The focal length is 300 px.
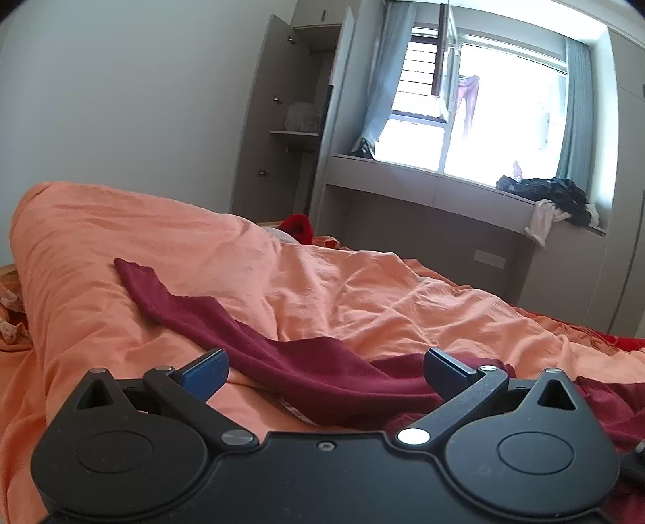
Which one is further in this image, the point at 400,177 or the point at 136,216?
the point at 400,177

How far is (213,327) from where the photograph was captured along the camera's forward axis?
320 mm

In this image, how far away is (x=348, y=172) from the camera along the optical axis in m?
1.86

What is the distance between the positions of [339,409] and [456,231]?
216.0 cm

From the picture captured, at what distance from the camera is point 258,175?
209.7 cm

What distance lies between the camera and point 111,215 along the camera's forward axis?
516 mm

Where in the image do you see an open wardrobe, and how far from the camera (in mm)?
(294, 121), 2060 mm

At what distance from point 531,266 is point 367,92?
1.76 metres

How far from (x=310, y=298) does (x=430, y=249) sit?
73.78 inches

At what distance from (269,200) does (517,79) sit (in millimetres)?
2421

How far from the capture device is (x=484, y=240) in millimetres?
2058

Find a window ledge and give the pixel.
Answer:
(444, 190)

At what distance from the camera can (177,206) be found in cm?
73.6

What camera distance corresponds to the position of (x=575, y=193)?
1.34 metres

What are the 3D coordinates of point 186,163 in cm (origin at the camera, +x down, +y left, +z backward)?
(-68.3, 83.0, -153.0)

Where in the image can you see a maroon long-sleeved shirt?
[323, 375]

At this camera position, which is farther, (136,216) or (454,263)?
(454,263)

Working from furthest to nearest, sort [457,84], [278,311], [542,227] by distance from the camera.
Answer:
[457,84]
[542,227]
[278,311]

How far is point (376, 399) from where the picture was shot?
267 mm

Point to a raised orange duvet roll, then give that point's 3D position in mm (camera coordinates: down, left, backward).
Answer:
[81,226], at (-94, 431, -388)

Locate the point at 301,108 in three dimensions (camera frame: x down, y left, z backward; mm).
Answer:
(-1314, 205, -2035)
